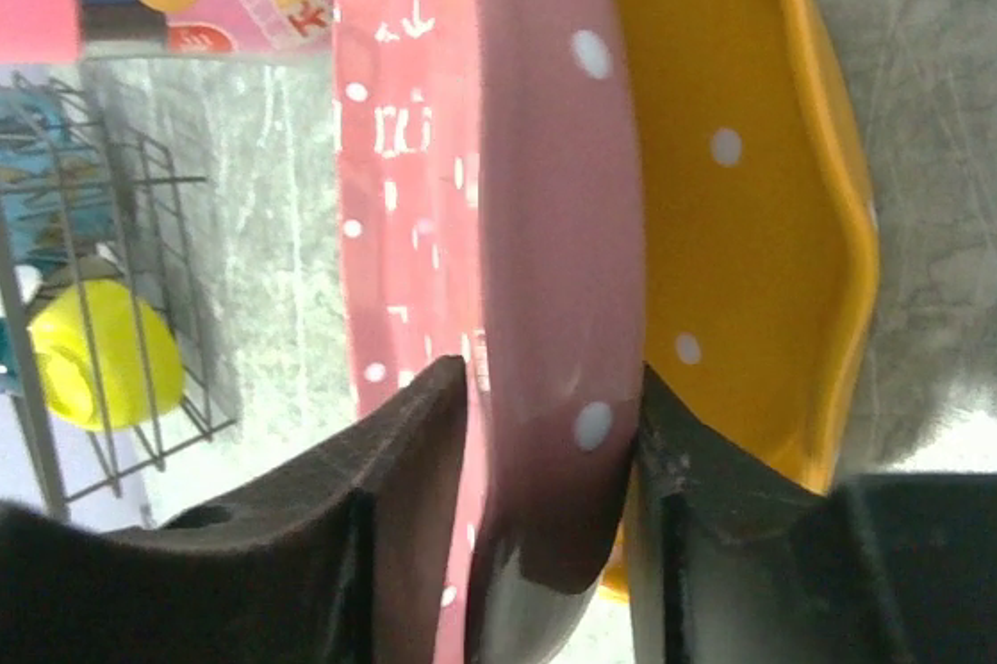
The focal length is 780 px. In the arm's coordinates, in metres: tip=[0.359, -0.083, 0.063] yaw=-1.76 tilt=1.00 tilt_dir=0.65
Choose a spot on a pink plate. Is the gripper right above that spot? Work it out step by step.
Pink plate: pixel (491, 157)
Spot straight below the gripper: (692, 327)
Error right in the picture ≈ 0.028 m (measured parallel to the ground, though from here the point appears left of the landing spot)
Error up in the picture ≈ 0.046 m
Picture right, in the arm's axes = (cos(yaw), sin(yaw)) = (cos(-1.76), sin(-1.76)) = (-0.188, -0.982)
Picture up, in the arm's axes = (-sin(yaw), cos(yaw)) = (0.982, -0.188)
Move = error right * picture right + error up * picture up = 0.028 * (-0.188, -0.982) + 0.046 * (0.982, -0.188) = (0.040, -0.036) m
Target = tip + move = (0.359, -0.083) + (0.040, -0.036) = (0.399, -0.119) m
Distance to move = sqrt(0.040^2 + (-0.036)^2) = 0.054 m
Lined up (within 0.02 m)? 0.054 >= 0.02, so no
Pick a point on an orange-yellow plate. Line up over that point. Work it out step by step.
Orange-yellow plate: pixel (753, 165)
Spot straight below the gripper: (692, 327)
Error right in the picture ≈ 0.013 m
Error up in the picture ≈ 0.037 m
Picture right, in the arm's axes = (cos(yaw), sin(yaw)) = (cos(-1.76), sin(-1.76)) = (-0.188, -0.982)
Picture up, in the arm's axes = (-sin(yaw), cos(yaw)) = (0.982, -0.188)
Move = error right * picture right + error up * picture up = 0.013 * (-0.188, -0.982) + 0.037 * (0.982, -0.188) = (0.034, -0.020) m
Target = tip + move = (0.359, -0.083) + (0.034, -0.020) = (0.393, -0.103) m
Distance to move = sqrt(0.034^2 + (-0.020)^2) = 0.039 m
Lined up already (within 0.02 m)? 0.039 >= 0.02, so no
